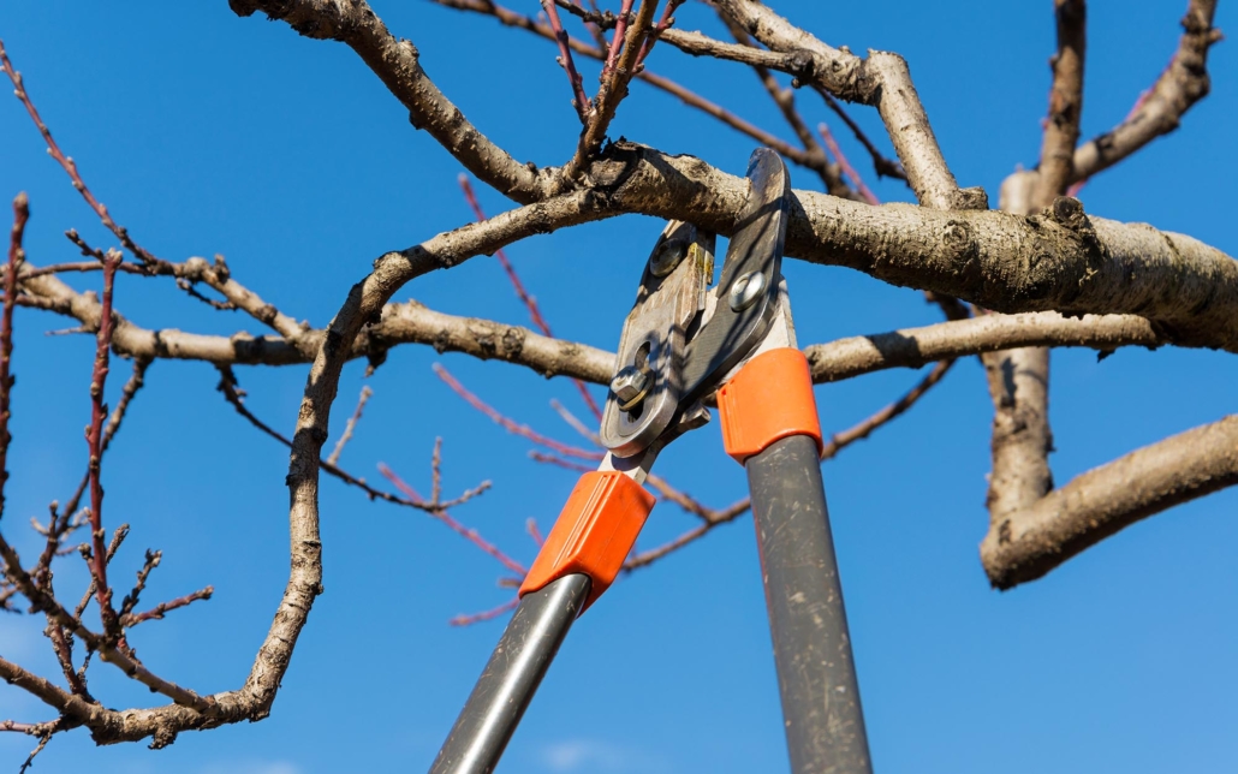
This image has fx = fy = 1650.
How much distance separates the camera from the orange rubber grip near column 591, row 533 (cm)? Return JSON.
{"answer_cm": 86.9}
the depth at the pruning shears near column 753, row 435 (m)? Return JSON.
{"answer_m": 0.839}
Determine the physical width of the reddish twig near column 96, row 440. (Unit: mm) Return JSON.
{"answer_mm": 7}
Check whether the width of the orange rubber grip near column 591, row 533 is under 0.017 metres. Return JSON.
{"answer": false}
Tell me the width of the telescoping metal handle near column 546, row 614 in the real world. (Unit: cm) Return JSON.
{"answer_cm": 2.9}
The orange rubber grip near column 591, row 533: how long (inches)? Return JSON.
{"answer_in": 3.3}
